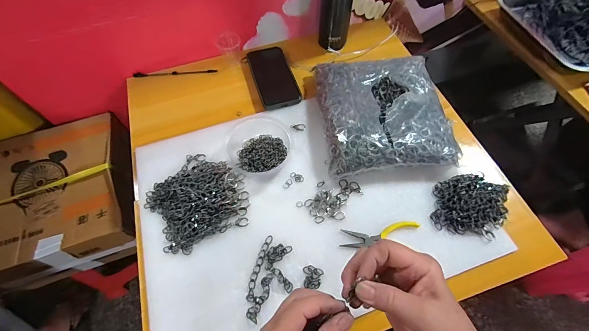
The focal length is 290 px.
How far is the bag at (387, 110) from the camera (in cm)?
53.2
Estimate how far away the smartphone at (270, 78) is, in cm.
62.5
